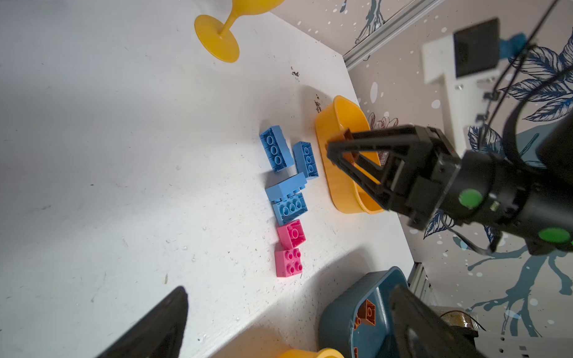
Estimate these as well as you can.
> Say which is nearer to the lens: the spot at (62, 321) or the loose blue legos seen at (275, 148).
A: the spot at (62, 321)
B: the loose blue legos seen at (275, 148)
A: the spot at (62, 321)
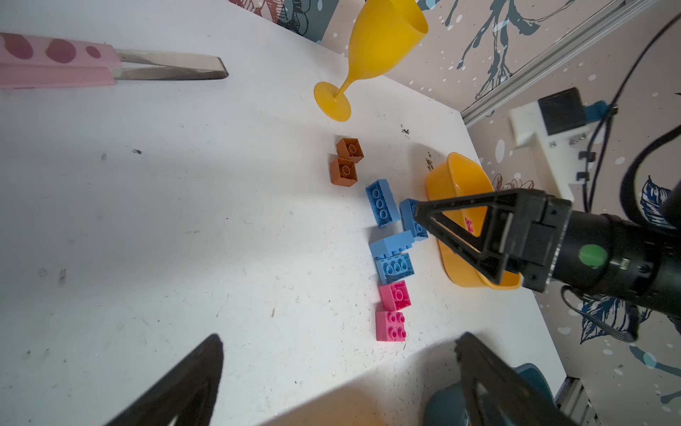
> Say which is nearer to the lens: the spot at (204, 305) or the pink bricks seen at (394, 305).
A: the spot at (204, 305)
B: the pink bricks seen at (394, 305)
A: the spot at (204, 305)
